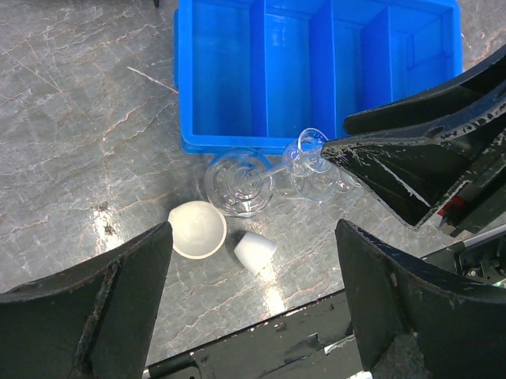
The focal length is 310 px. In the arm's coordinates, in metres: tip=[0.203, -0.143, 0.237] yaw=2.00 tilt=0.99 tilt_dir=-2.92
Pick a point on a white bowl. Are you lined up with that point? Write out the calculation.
White bowl: at (198, 229)
Going straight down, the gripper lands at: (200, 221)
Gap right in the image ~ -0.002 m
Gap up in the image ~ -0.009 m
Image right, in the arm's axes = (cos(yaw), sin(yaw)) = (cos(2.00), sin(2.00)) = (-0.416, 0.909)
Image up, in the arm's axes = (-sin(yaw), cos(yaw)) = (-0.909, -0.416)
Move = gap right * image right + gap up * image up = -0.002 * (-0.416, 0.909) + (-0.009) * (-0.909, -0.416) = (0.009, 0.002) m
New position = tip + move = (0.203, -0.143) + (0.009, 0.002) = (0.212, -0.141) m
Distance to move = sqrt(0.009**2 + 0.002**2) = 0.009 m
Lined up (within 0.02 m)? 0.009 < 0.02, so yes
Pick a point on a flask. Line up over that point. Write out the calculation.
Flask: at (238, 184)
Going straight down, the gripper lands at: (200, 221)
Gap right in the image ~ 0.035 m
Gap up in the image ~ 0.039 m
Image right, in the arm's axes = (cos(yaw), sin(yaw)) = (cos(2.00), sin(2.00)) = (-0.416, 0.909)
Image up, in the arm's axes = (-sin(yaw), cos(yaw)) = (-0.909, -0.416)
Move = gap right * image right + gap up * image up = 0.035 * (-0.416, 0.909) + 0.039 * (-0.909, -0.416) = (-0.050, 0.016) m
New position = tip + move = (0.203, -0.143) + (-0.050, 0.016) = (0.153, -0.127) m
Distance to move = sqrt((-0.050)**2 + 0.016**2) = 0.052 m
Lined up before the move (within 0.02 m)? 0.052 >= 0.02, so no
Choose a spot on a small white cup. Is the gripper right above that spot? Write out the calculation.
Small white cup: at (254, 253)
Going straight down, the gripper lands at: (200, 221)
Gap right in the image ~ 0.059 m
Gap up in the image ~ -0.036 m
Image right, in the arm's axes = (cos(yaw), sin(yaw)) = (cos(2.00), sin(2.00)) = (-0.416, 0.909)
Image up, in the arm's axes = (-sin(yaw), cos(yaw)) = (-0.909, -0.416)
Move = gap right * image right + gap up * image up = 0.059 * (-0.416, 0.909) + (-0.036) * (-0.909, -0.416) = (0.008, 0.069) m
New position = tip + move = (0.203, -0.143) + (0.008, 0.069) = (0.211, -0.074) m
Distance to move = sqrt(0.008**2 + 0.069**2) = 0.069 m
Lined up (within 0.02 m)? 0.069 >= 0.02, so no
